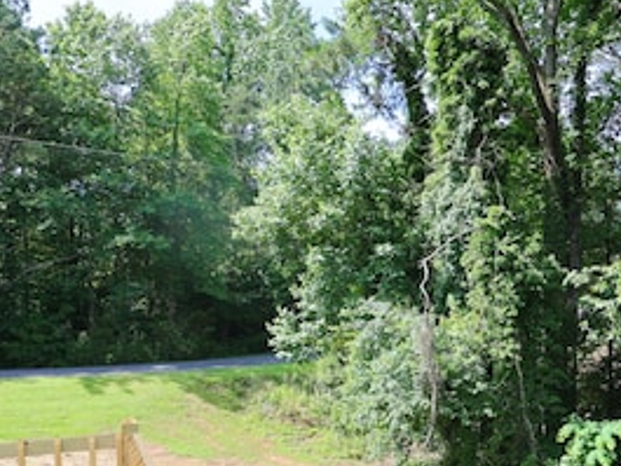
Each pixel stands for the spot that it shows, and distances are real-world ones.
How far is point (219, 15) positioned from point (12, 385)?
19758 millimetres

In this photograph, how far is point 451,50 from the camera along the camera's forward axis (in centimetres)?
1127

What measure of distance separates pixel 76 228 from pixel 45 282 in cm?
220

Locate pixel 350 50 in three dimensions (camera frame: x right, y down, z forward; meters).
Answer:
(1.09, -4.14, 15.36)

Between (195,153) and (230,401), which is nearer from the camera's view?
(230,401)

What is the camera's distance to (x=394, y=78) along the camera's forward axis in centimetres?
1462

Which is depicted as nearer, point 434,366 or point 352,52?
point 434,366

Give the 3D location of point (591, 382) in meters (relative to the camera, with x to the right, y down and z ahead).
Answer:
(5.00, 2.64, 9.95)

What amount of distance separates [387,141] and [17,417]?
8967 mm

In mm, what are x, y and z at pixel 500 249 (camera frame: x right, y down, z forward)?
(2979, 271, 9257)

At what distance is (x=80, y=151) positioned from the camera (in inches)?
887

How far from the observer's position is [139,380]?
15358 millimetres

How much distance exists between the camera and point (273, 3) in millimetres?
29059

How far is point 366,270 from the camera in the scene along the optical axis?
12322 mm

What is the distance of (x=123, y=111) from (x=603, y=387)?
65.4 ft

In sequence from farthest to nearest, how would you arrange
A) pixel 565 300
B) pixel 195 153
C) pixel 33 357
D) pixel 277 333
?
pixel 195 153
pixel 33 357
pixel 277 333
pixel 565 300

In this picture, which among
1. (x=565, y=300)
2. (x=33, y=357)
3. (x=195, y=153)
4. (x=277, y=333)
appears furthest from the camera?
(x=195, y=153)

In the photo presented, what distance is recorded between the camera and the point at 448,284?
10318 mm

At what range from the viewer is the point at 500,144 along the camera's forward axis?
34.6 feet

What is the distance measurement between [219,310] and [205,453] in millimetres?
13172

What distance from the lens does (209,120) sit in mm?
24937

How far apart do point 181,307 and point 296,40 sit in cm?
1120

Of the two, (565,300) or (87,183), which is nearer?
(565,300)
